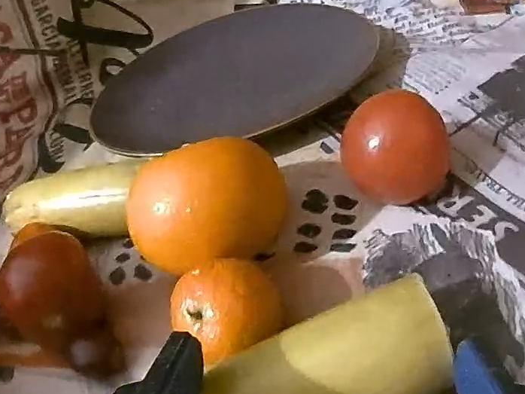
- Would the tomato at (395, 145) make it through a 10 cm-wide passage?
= Yes
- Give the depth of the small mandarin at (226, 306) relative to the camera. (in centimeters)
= 13.7
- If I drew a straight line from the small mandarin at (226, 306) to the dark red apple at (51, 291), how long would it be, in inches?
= 3.0
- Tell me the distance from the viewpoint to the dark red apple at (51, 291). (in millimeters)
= 153
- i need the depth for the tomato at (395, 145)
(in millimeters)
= 176
